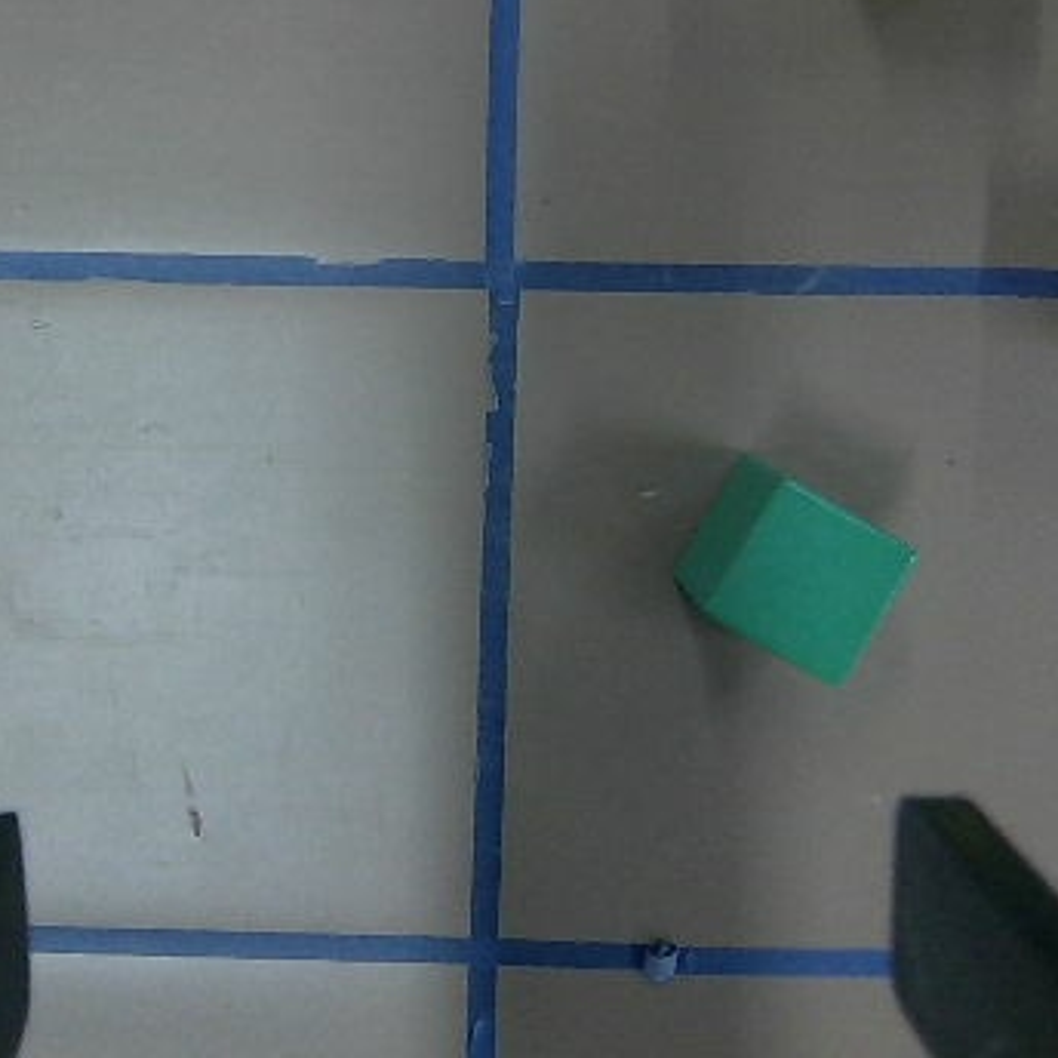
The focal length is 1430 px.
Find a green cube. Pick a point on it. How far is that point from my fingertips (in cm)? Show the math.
Where the fingertips would meet: at (448, 837), depth: about 16.0 cm
Green cube: at (782, 567), depth: about 43.6 cm
Ahead = object depth - fingertip depth = 43.6 - 16.0 = 27.6 cm
Right of the fingertips: about 12.3 cm
Down from the fingertips: about 1.6 cm
Total distance = sqrt(ahead^2 + right^2 + down^2) = sqrt(27.6^2 + 12.3^2 + 1.6^2) = 30.3 cm
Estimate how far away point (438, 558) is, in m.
0.491
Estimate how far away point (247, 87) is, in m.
0.479
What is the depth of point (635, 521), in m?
0.488
